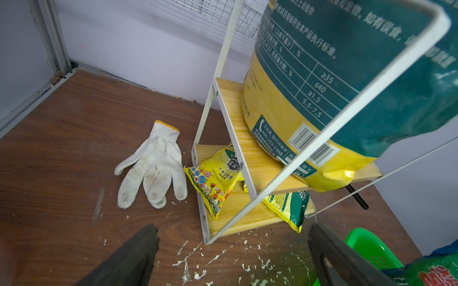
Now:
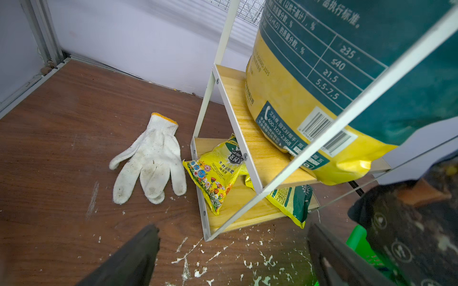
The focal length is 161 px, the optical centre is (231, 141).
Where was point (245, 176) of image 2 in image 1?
[243, 181]
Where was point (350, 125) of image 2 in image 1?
[332, 140]
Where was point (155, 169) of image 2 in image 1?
[158, 174]
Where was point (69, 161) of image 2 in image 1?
[76, 167]
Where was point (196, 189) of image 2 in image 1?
[196, 194]
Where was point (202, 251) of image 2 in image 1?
[202, 254]
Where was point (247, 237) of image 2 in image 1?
[245, 241]
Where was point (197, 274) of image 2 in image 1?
[196, 277]
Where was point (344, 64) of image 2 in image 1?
[325, 88]
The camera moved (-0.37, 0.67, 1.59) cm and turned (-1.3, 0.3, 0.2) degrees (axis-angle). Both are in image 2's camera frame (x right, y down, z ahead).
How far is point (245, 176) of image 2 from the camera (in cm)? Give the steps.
In image 1: (243, 181)
Lens distortion: small
With the camera's turn undone = (243, 181) rotated by (1.3, -0.3, -0.2) degrees = (242, 177)
Disparity in x = 242 - 245 = -3 px, too small to triangulate
Depth by eye ≈ 36.3 cm
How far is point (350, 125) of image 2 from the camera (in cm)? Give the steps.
In image 1: (332, 140)
Lens distortion: small
With the camera's turn undone = (332, 140) rotated by (1.3, -0.3, -0.2) degrees = (331, 136)
Disparity in x = 331 - 350 = -19 px
Pixels from centre = 331 - 231 = 100 px
Depth = (focal length × move right - pixels from centre × move ahead) / disparity = (161 × (-0.37) - 100 × 1.59) / (-19) = (-59.57 - 159) / (-19) = -218.57 / (-19) = 11.5 cm
